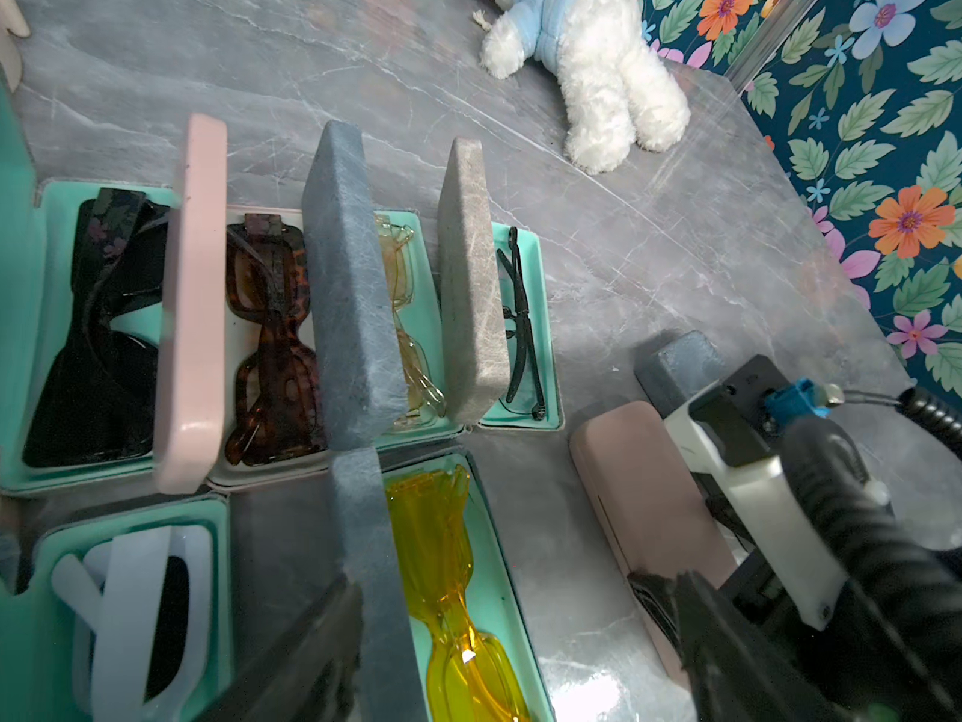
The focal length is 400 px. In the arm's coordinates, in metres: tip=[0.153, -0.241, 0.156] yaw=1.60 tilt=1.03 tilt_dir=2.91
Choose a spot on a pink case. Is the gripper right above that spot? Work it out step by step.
Pink case: at (191, 362)
Spot straight below the gripper: (424, 599)
Gap right in the image ~ -0.106 m
Gap up in the image ~ 0.071 m
Image right, in the arm's axes = (cos(yaw), sin(yaw)) = (cos(1.60), sin(1.60)) = (-0.029, 1.000)
Image up, in the arm's axes = (-sin(yaw), cos(yaw)) = (-1.000, -0.029)
Move = gap right * image right + gap up * image up = -0.106 * (-0.029, 1.000) + 0.071 * (-1.000, -0.029) = (-0.068, -0.108) m
Target = tip + move = (0.153, -0.241) + (-0.068, -0.108) = (0.085, -0.349) m
Length of the move = sqrt((-0.068)**2 + (-0.108)**2) = 0.128 m
Lined up (within 0.02 m)? 0.128 >= 0.02, so no
